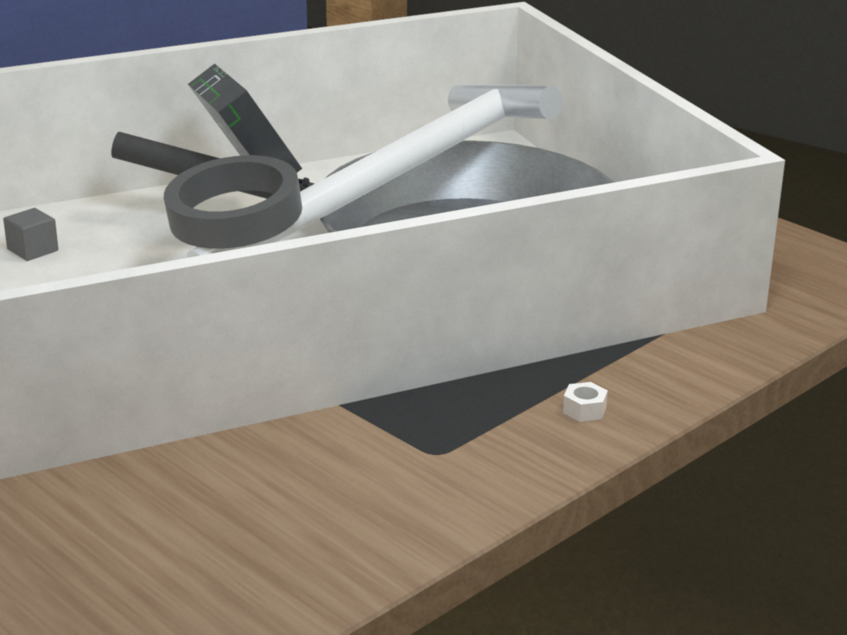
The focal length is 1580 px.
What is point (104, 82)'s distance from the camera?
1.288 m

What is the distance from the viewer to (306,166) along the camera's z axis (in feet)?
4.552

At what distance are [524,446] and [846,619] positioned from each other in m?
1.256

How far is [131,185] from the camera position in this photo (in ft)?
4.388

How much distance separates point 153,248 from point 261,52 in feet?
0.677

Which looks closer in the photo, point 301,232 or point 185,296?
point 185,296

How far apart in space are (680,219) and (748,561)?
4.031ft

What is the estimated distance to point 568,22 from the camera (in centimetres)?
382.6

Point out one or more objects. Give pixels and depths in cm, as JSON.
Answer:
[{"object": "hammer", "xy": [420, 147], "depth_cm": 123.1}, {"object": "nut", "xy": [585, 401], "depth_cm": 102.2}]

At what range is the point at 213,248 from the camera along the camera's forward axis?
112.6 centimetres

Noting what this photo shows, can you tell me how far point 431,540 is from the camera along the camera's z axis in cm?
91.2

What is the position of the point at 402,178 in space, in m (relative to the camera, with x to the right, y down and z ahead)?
(-0.017, -0.115, 1.309)

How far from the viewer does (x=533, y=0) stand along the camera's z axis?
12.661 feet

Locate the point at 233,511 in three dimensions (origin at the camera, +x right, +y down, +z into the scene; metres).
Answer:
(-0.112, 0.114, 0.936)

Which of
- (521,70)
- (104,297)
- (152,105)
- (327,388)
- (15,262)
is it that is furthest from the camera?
(521,70)

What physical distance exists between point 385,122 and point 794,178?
2.175 m

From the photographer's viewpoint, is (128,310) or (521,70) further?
(521,70)

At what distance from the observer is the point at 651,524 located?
229.2cm
